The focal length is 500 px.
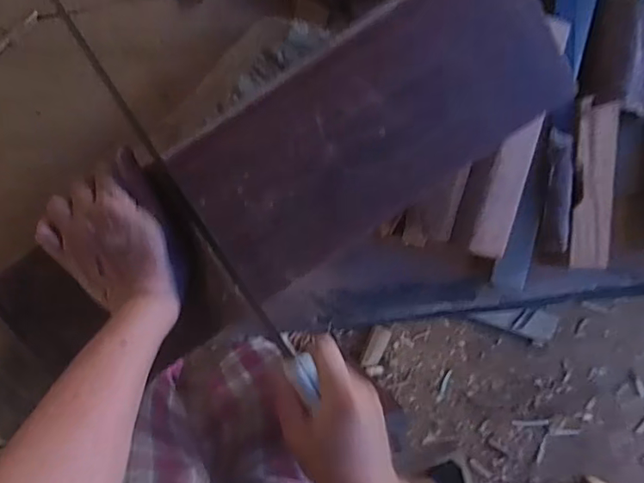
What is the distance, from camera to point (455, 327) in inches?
51.31

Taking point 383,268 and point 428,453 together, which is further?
point 428,453

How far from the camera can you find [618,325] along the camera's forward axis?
4.501 feet

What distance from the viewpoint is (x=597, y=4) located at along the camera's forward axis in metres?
0.537

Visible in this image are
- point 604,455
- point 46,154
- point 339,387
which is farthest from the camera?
point 604,455

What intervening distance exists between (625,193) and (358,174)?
32.8 cm

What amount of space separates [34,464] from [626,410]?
157.3 cm

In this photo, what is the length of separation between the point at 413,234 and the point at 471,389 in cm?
94.6

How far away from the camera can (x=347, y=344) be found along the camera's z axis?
1227mm

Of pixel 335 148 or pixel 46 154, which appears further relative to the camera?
pixel 46 154

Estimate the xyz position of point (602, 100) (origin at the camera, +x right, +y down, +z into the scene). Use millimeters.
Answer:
(263, -133, 534)

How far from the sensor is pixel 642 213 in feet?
1.873

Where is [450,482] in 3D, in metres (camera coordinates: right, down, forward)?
(0.197, 0.380, 0.796)

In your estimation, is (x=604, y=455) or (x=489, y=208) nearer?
(x=489, y=208)

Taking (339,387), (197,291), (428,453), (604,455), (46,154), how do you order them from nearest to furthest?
1. (339,387)
2. (197,291)
3. (46,154)
4. (428,453)
5. (604,455)

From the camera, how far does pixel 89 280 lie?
0.349m

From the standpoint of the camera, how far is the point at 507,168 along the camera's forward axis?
0.502 meters

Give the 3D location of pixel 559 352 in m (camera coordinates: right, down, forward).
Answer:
(0.600, 0.292, 1.371)

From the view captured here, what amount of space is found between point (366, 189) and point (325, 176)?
36 millimetres

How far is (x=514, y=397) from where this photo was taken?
1352 mm

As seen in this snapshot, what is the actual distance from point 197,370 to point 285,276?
805 mm

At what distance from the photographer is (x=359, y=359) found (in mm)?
1224

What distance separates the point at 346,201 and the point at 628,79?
0.315 metres
